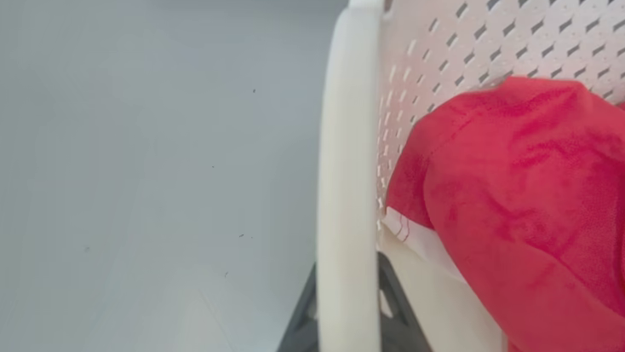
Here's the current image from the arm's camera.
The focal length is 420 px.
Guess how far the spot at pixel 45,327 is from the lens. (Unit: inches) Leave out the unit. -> 9.7
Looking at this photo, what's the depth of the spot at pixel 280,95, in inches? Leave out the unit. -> 10.6
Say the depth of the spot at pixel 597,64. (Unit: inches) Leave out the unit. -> 7.2
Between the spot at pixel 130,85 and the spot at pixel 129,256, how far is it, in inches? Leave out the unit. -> 4.3
